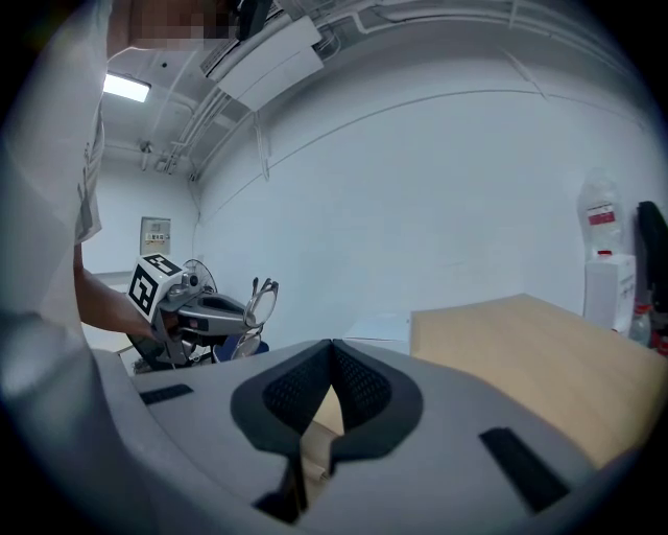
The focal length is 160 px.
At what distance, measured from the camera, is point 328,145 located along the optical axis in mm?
1017

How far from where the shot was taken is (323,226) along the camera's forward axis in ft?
3.509

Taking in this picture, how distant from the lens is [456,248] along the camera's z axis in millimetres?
722

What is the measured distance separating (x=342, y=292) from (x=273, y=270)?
0.648 metres

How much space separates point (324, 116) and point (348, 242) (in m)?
1.097

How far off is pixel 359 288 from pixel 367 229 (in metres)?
0.373

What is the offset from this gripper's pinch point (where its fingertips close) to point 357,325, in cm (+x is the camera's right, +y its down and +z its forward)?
(10.6, 21.6, 54.9)

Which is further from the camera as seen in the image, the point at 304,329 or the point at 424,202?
the point at 304,329

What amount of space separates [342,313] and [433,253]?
67.9 cm

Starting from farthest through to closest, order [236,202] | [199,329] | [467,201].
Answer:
[236,202] → [467,201] → [199,329]

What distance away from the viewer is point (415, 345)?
49.7 centimetres

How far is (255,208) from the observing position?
138.6cm

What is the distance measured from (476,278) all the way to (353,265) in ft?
2.359

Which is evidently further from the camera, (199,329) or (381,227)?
(381,227)

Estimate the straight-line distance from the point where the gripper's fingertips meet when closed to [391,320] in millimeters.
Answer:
623

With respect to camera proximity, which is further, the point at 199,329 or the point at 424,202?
the point at 424,202

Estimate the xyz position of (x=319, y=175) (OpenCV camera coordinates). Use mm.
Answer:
(-107, -644, 1060)

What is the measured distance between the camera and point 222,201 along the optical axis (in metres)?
1.683

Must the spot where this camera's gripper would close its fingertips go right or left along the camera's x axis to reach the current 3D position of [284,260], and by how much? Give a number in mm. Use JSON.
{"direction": "left", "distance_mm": 399}

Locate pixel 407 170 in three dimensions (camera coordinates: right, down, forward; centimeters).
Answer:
(42.9, -54.6, 80.4)

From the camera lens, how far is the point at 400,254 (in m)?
0.860

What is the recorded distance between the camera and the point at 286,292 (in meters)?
1.253

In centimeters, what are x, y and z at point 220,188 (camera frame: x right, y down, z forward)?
(-150.9, -99.2, 171.0)

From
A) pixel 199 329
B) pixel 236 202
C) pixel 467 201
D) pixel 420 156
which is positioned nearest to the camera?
pixel 199 329

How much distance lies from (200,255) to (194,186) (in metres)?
1.194

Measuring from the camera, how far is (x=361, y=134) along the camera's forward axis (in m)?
0.904

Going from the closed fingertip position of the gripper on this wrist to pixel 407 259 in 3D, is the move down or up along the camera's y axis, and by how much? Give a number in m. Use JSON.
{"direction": "up", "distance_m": 0.075}
